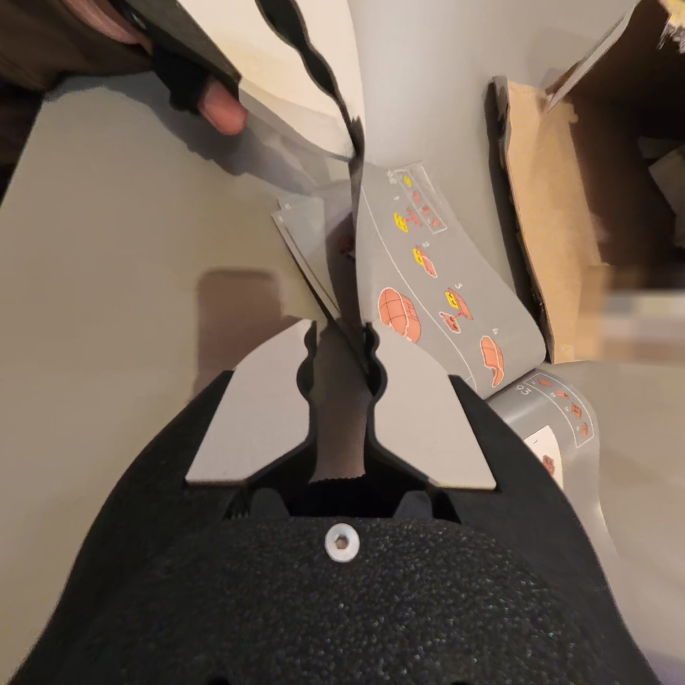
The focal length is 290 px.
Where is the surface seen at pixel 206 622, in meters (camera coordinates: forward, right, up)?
(0.041, -0.019, -0.040)

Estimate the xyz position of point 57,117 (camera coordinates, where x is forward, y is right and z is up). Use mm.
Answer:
(168, -167, 131)

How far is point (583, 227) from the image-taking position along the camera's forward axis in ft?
0.850

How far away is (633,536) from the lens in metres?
0.219

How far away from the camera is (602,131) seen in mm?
287

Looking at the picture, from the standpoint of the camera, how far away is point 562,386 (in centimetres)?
19.5

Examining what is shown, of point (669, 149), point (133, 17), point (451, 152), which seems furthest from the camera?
point (669, 149)

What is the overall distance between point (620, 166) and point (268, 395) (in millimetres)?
406

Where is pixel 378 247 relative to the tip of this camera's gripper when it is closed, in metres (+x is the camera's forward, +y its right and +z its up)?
(0.044, 0.024, 0.054)

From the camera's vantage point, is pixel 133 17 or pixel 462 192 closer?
pixel 133 17

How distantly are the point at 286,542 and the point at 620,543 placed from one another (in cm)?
29.8

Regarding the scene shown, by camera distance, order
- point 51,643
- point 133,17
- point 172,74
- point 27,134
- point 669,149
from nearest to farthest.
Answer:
point 51,643
point 133,17
point 172,74
point 27,134
point 669,149

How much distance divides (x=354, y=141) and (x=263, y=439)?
14.3cm

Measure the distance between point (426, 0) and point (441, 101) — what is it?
0.104 meters

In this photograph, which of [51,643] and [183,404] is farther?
[183,404]

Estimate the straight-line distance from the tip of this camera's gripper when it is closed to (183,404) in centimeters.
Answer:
9.9

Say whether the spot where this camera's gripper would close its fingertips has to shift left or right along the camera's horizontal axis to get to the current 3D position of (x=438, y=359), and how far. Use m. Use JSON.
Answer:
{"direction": "right", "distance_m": 0.058}

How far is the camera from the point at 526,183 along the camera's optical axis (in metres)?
0.250

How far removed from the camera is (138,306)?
16.3 cm

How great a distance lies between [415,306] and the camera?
7.13 inches

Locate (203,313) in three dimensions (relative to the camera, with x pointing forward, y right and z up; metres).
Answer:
(0.171, -0.083, 0.018)

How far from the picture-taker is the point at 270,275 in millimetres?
185

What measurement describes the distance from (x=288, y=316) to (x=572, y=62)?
40.1 centimetres

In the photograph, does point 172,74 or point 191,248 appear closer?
point 172,74

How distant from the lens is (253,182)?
19.2 centimetres

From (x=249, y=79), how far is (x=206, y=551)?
15.3 cm

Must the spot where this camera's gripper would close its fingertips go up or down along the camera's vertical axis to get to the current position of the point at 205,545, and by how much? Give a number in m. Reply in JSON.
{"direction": "down", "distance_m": 0.043}
